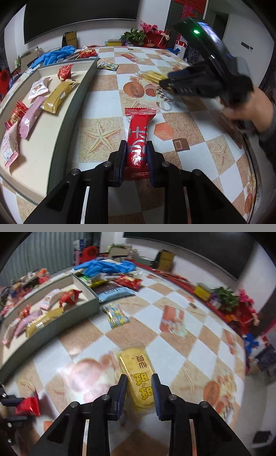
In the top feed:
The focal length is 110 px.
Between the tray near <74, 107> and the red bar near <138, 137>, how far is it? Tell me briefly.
Straight line: 94 millimetres.
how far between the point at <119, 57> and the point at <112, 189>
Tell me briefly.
Around 355 millimetres, point to point.
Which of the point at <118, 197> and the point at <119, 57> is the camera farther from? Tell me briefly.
The more distant is the point at <119, 57>.
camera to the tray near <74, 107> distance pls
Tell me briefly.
Maybe 126 millimetres.
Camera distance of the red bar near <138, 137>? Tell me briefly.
Looks like 115 millimetres.
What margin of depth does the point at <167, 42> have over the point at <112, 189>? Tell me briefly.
By about 1149 millimetres.
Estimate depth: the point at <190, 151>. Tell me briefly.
The depth is 132 millimetres.
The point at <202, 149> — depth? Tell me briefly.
Depth: 135 millimetres.
